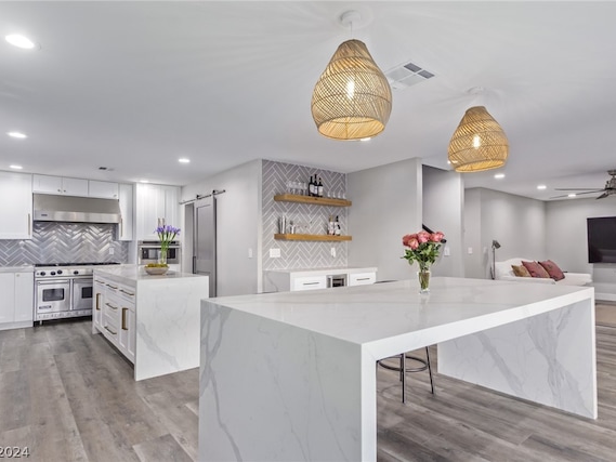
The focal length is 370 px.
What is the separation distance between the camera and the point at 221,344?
1693mm

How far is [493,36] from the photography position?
198 centimetres

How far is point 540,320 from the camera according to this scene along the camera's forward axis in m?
2.79

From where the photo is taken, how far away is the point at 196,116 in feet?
10.4

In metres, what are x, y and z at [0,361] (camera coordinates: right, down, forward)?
(-3.09, 1.32, 3.75)

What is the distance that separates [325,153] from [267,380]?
3.39 m

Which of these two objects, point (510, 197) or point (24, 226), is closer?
point (24, 226)

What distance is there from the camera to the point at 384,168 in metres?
5.09

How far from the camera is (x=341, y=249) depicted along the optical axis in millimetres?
5655

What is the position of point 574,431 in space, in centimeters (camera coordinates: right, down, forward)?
(170, 128, 238)

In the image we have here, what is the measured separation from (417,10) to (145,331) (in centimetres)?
315

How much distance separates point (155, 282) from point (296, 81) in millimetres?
2132

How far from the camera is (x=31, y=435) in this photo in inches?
90.7

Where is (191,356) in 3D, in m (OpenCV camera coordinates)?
(-1.12, 1.20, 3.56)

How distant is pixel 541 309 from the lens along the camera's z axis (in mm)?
1936

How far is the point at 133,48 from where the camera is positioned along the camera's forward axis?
208 cm

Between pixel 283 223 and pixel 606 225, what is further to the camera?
pixel 606 225

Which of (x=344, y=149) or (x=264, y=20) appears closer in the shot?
(x=264, y=20)

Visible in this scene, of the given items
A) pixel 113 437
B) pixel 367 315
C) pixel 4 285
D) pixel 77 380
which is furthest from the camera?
pixel 4 285

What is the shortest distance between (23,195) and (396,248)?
216 inches

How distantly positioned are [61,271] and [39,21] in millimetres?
4738

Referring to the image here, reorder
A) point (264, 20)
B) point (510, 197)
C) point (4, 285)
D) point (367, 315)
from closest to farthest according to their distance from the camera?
point (367, 315), point (264, 20), point (4, 285), point (510, 197)

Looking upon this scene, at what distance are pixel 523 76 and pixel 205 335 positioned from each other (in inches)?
99.6
